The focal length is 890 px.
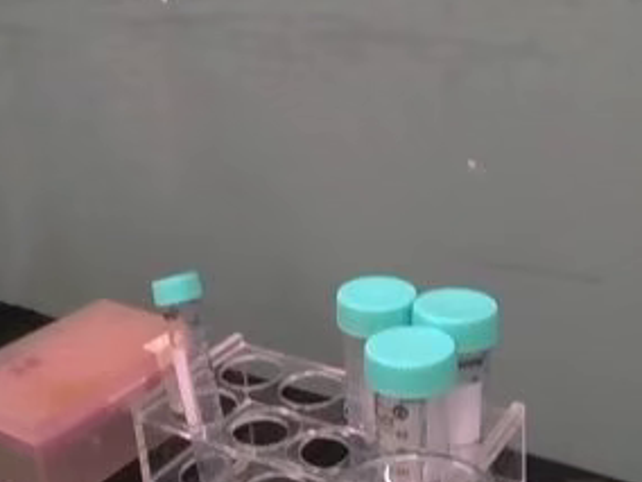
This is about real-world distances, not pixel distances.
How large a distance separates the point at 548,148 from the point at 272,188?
285 millimetres

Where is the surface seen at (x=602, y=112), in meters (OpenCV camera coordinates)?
(0.210, -0.097, 0.660)

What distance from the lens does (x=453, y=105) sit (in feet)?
2.38

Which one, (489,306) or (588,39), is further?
(588,39)

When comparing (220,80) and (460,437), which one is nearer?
(460,437)

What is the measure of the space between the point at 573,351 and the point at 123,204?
0.52 meters

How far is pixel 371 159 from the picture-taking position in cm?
79.0

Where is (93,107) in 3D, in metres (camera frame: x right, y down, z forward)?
(-0.248, -0.147, 0.968)

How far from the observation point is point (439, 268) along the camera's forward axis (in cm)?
79.4

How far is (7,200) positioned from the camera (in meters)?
1.12

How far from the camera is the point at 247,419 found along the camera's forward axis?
41.3cm

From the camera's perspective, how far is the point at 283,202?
2.845 feet

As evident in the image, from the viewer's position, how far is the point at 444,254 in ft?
2.58

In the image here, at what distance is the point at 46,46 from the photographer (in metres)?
0.98

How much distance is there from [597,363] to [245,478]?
431mm

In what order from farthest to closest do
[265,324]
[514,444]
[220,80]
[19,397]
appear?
1. [265,324]
2. [220,80]
3. [19,397]
4. [514,444]

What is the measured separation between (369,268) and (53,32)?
440mm

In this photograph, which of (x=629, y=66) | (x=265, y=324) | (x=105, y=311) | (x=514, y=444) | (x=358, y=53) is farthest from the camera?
(x=265, y=324)

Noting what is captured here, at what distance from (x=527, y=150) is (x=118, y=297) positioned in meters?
0.56

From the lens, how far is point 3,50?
3.346 ft

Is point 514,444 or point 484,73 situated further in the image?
point 484,73

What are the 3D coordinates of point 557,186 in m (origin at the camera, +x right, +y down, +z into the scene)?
(0.187, -0.043, 0.703)

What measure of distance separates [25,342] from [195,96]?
1.398ft
